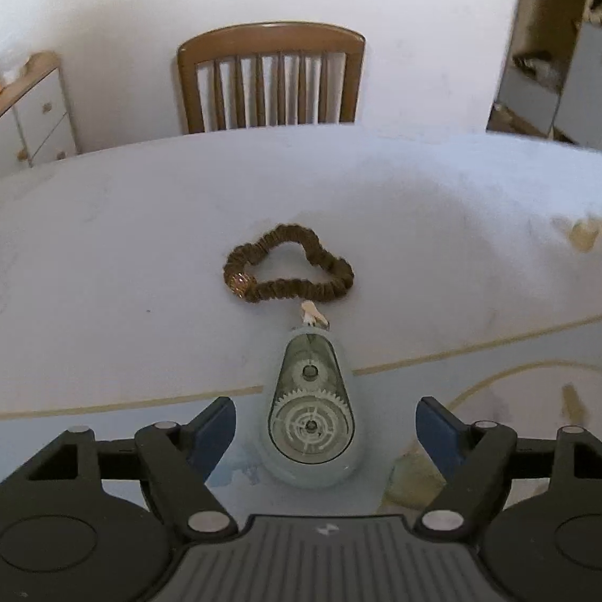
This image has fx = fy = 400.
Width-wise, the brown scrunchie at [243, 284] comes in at 7.7 cm.
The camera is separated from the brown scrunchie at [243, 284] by 23.6 cm.
